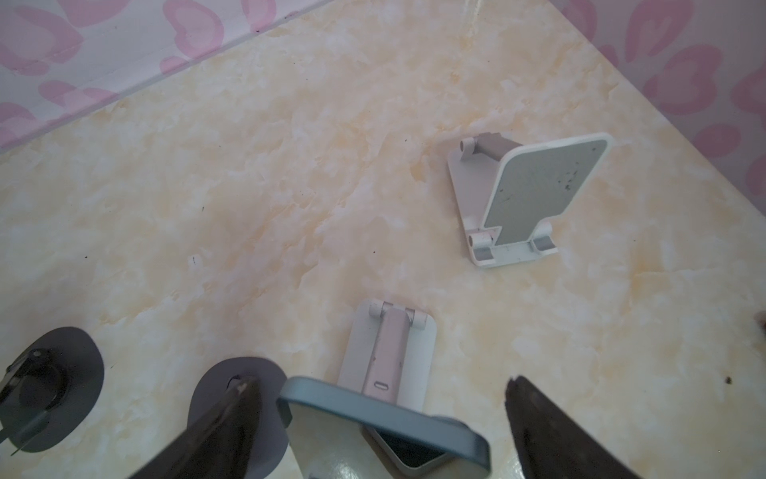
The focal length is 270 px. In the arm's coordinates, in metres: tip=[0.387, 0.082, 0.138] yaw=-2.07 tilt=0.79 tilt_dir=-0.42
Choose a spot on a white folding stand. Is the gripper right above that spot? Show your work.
White folding stand: pixel (389, 348)
Where the gripper would land: (377, 393)
Gap right in the picture ≈ 0.001 m
Gap up in the picture ≈ 0.011 m
Picture right, in the arm's axes = (cos(yaw), sin(yaw)) = (cos(-2.07), sin(-2.07)) = (-0.479, -0.878)
Picture up, in the arm's axes = (-sin(yaw), cos(yaw)) = (0.878, -0.479)
Move = gap right · picture right + gap up · picture up = 0.001 · (-0.479, -0.878) + 0.011 · (0.878, -0.479) = (0.009, -0.006) m
Goal = tip + move = (0.387, 0.082) + (0.009, -0.006) = (0.396, 0.076) m
Length of the move = √(0.009² + (-0.006)²) = 0.011 m
Lined up (within 0.02 m)? 0.011 < 0.02, so yes
